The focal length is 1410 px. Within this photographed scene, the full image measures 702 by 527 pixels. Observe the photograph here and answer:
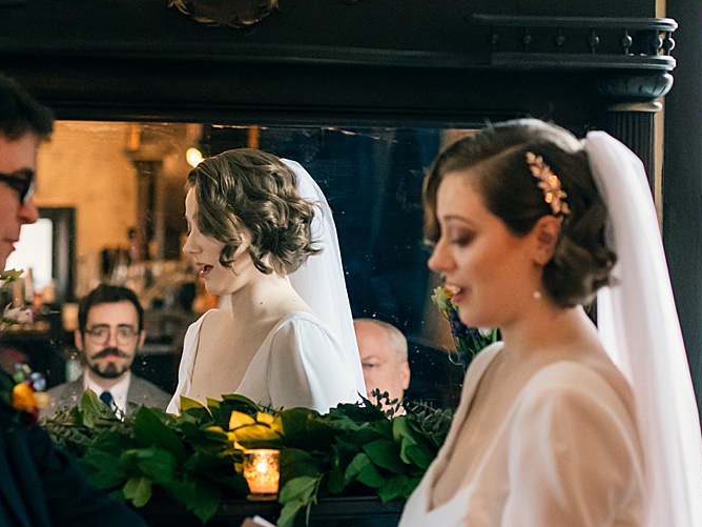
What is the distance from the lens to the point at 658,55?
10.3 ft

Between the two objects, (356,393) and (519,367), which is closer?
(519,367)

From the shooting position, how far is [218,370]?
288 cm

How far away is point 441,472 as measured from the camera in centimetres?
219

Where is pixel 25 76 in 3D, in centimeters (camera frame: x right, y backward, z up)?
(-66, -284, 38)

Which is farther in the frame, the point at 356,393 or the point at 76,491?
the point at 356,393

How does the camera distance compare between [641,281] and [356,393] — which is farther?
[356,393]

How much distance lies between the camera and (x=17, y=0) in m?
2.79

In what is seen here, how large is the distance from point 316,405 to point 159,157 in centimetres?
61

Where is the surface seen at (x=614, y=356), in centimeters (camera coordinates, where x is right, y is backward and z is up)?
(42, -232, -15)

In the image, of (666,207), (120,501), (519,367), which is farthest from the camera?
(666,207)

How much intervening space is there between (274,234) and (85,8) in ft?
1.98

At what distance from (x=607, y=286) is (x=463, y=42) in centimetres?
104

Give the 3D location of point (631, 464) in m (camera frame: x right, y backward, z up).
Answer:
(0.39, -1.99, -0.28)

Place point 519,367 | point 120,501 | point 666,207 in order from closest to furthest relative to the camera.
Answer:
point 519,367 → point 120,501 → point 666,207

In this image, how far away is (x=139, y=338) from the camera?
9.35 feet

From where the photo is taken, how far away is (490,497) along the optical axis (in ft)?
6.68

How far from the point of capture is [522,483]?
6.46ft

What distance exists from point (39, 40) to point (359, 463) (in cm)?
106

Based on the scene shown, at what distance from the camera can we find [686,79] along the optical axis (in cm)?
329

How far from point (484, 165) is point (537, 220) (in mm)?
114

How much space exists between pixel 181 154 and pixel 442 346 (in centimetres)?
69

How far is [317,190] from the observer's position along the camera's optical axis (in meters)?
2.98
